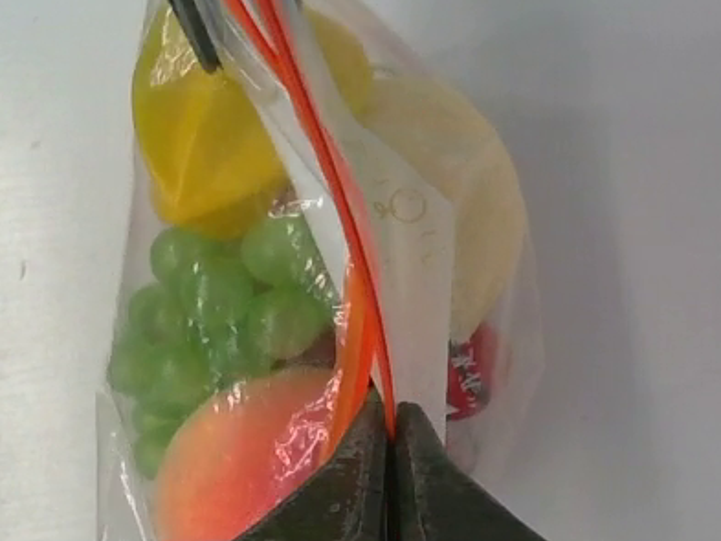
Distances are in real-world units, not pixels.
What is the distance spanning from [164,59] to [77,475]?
0.206 m

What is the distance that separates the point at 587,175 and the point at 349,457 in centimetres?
28.8

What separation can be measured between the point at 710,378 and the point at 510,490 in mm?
116

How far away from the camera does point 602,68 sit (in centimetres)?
37.1

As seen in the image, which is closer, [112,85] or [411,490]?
[411,490]

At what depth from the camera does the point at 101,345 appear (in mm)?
326

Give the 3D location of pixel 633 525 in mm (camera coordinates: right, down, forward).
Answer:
(130, 121, 325)

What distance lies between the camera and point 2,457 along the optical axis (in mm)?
314

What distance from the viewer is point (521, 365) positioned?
0.331m

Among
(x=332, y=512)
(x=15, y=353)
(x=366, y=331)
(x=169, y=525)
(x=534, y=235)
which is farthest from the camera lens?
(x=534, y=235)

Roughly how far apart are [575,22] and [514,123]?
0.066 metres

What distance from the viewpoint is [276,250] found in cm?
18.1

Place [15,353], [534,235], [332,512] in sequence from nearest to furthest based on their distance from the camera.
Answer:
1. [332,512]
2. [15,353]
3. [534,235]

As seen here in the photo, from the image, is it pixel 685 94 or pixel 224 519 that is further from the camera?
pixel 685 94

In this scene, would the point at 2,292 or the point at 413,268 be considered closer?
the point at 413,268

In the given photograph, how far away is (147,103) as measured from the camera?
187mm

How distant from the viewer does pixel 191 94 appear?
0.182 meters

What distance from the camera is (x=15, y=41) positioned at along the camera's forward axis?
35.3 cm

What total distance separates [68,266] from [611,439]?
266 millimetres

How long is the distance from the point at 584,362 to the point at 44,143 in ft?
0.897

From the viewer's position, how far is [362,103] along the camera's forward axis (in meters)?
0.195

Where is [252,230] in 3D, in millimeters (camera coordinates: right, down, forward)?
(-28, -10, 188)

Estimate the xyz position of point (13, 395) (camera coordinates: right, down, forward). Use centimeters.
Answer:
(-15.3, 5.5, 31.9)
